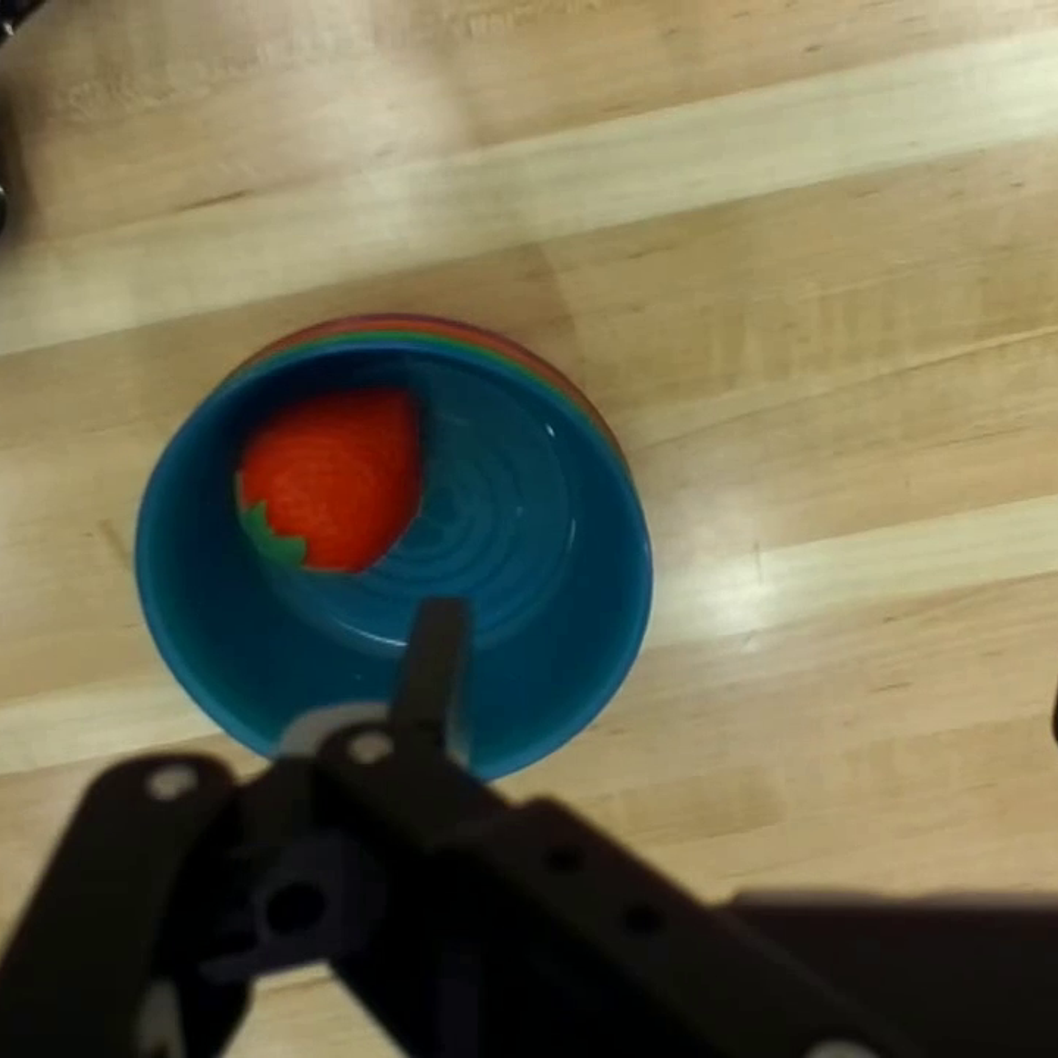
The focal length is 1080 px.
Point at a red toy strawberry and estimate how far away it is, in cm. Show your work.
Location: (329, 479)
Edge pixels: (236, 487), (421, 477)
Span in the image = √((421 - 236)² + (487 - 477)²) = 185 px
Real span ≈ 4.7 cm
Distance from the camera = focal length × real span / span in the image = 1080 × 4.7 / 185 = 27.4 cm
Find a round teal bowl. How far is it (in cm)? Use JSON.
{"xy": [276, 637], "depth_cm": 30.2}
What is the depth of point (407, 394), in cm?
28.7
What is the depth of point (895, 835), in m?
0.378
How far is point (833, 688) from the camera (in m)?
0.352
